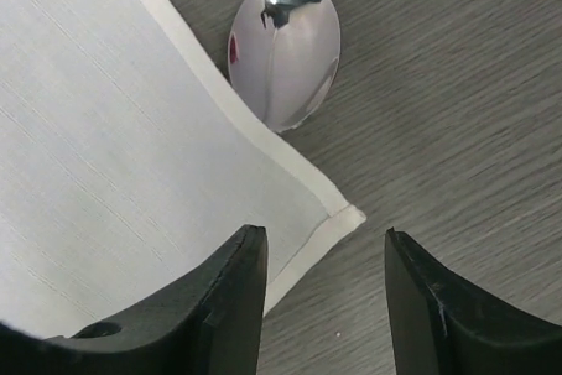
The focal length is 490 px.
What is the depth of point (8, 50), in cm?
18.8
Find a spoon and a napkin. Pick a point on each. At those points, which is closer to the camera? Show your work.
Spoon: at (282, 61), depth ≈ 16.3 cm
Napkin: at (104, 157), depth ≈ 19.3 cm
Depths: 16.3 < 19.3
Closer: spoon
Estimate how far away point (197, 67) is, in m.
0.19
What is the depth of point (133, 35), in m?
0.19
